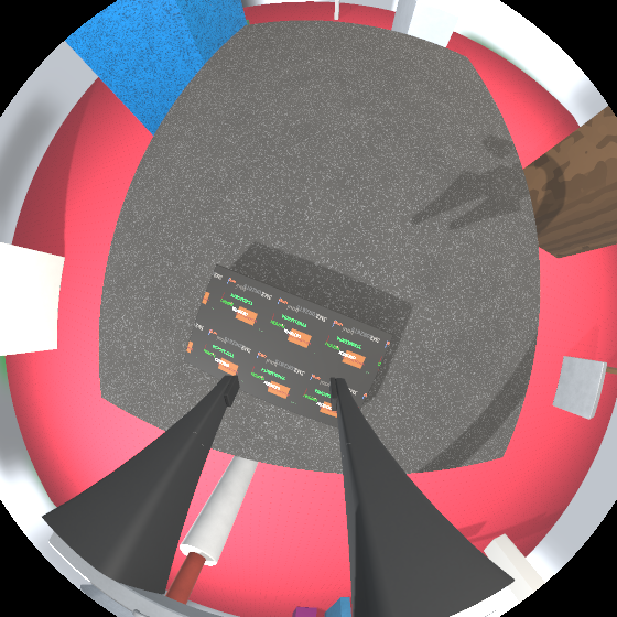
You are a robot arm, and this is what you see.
Q: For point (347, 130) and the box located at (283, 345), which is farther from the camera?
A: Point (347, 130), by depth.
Q: What's the distance between the box located at (283, 345) and point (479, 159)?
A: 432 millimeters
Q: Please determine how far apart point (195, 278) and point (310, 517) are.
A: They're about 1295 millimeters apart.
Q: Check whether the distance from the camera to point (523, 392) is below 500 millimeters.
A: yes
Q: please estimate depth for point (195, 278)
A: I'd say 256 millimeters.
